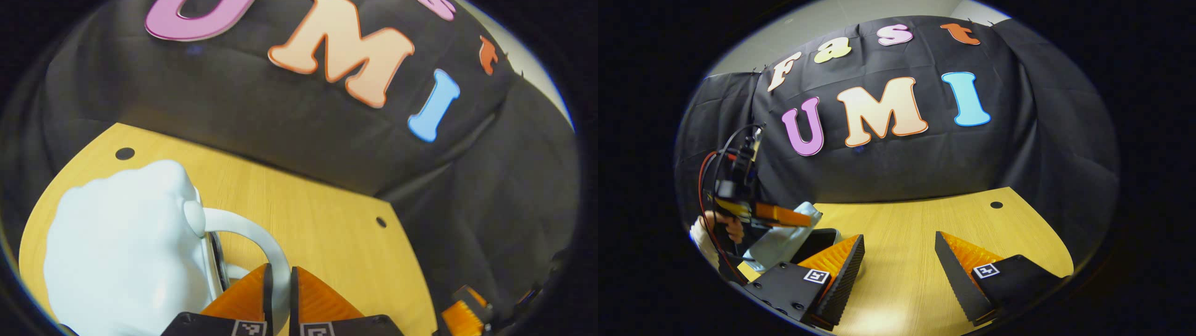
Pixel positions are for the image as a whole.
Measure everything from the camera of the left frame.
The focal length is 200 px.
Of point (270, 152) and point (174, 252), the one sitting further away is point (270, 152).
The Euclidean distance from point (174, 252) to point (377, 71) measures 22 inches.
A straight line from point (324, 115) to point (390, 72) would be 9 inches long.
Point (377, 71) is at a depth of 17 inches.
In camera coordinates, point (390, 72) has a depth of 17 inches.
